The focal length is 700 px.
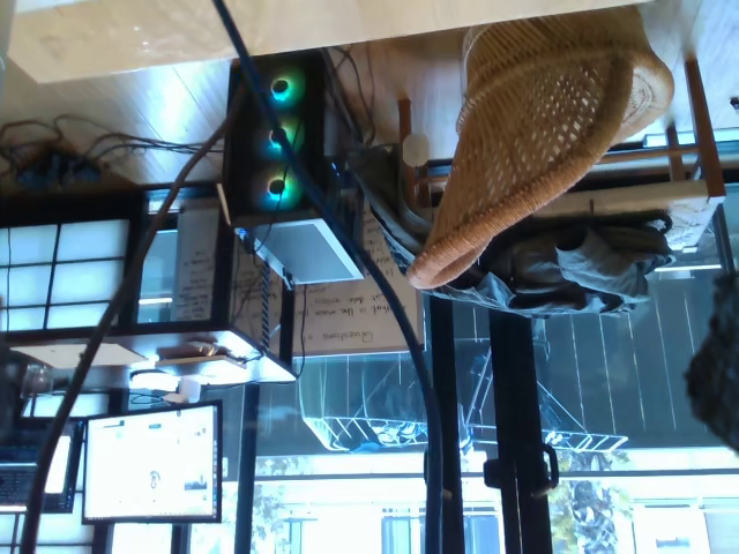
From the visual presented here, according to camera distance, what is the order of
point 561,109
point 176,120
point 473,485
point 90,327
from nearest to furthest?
point 561,109 → point 90,327 → point 176,120 → point 473,485

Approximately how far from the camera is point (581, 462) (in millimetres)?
2837

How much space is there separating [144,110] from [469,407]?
1.575 m

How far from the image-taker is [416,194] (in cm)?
187.1

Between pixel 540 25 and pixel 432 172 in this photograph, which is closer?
pixel 540 25

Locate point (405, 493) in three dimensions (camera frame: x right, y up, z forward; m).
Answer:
(0.156, -0.845, 2.813)

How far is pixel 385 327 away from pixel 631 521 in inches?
54.46

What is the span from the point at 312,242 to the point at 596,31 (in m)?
0.755

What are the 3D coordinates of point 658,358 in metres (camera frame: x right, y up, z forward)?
(1.137, -0.299, 2.759)

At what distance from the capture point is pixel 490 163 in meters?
1.219

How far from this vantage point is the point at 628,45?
4.231 feet

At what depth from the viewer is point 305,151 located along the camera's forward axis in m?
1.689

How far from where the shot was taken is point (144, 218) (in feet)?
7.729

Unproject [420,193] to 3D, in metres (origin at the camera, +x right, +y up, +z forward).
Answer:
(0.147, 0.240, 1.902)

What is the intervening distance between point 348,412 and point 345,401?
0.145 ft

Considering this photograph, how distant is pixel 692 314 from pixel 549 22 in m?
1.837

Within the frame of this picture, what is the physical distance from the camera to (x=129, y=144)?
6.801ft

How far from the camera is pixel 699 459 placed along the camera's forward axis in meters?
2.792

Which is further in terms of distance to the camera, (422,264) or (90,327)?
(90,327)

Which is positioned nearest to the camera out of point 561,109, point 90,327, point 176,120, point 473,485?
point 561,109

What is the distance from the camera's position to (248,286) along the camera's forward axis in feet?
6.919

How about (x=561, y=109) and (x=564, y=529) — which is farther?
(x=564, y=529)

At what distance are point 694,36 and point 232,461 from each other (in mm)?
1858
